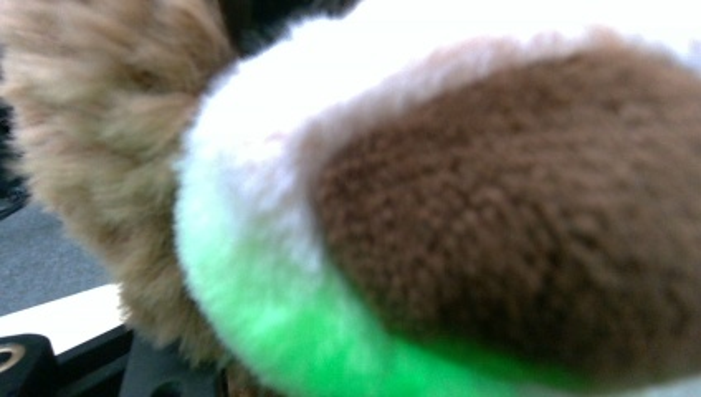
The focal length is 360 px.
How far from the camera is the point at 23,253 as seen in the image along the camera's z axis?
1.18m

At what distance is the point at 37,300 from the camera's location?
1.06 metres

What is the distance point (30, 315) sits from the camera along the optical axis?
14.61 inches

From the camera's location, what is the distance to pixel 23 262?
1.16m

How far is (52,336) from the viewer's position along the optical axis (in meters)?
0.35

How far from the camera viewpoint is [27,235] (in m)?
1.24

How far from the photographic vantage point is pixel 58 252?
3.921 feet

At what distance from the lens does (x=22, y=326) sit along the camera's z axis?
36.0 centimetres

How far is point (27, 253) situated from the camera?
46.61 inches
